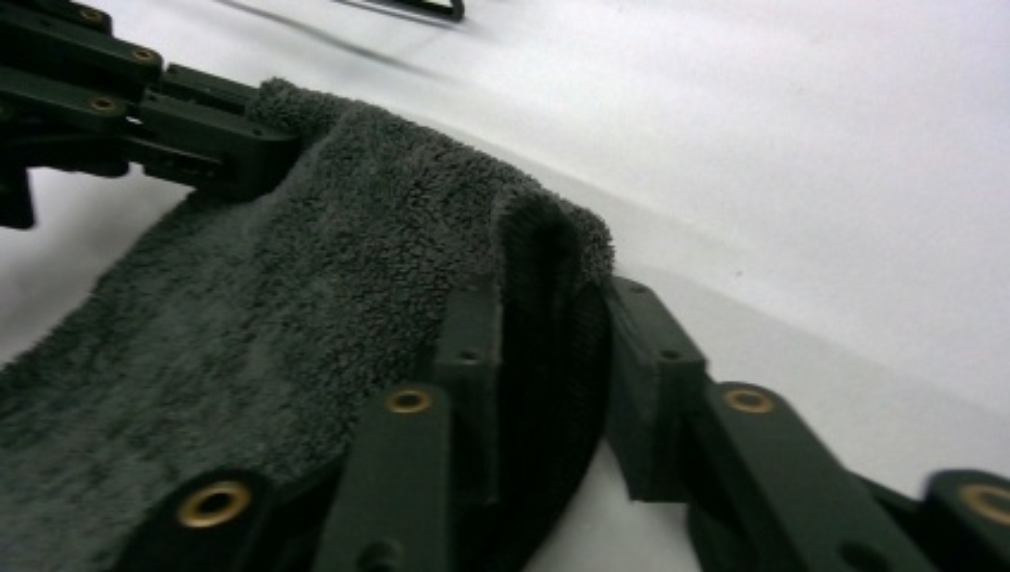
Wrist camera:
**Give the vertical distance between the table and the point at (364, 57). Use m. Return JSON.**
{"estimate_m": 0.000}

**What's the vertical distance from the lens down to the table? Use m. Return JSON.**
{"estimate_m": 0.108}

